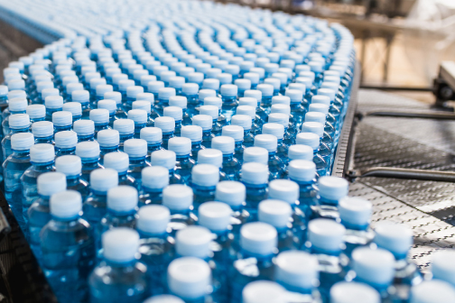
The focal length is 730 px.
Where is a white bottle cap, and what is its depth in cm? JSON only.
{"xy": [373, 265], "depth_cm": 48.0}
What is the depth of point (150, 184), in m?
0.570
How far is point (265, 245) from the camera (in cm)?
49.9
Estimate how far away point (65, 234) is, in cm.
55.7
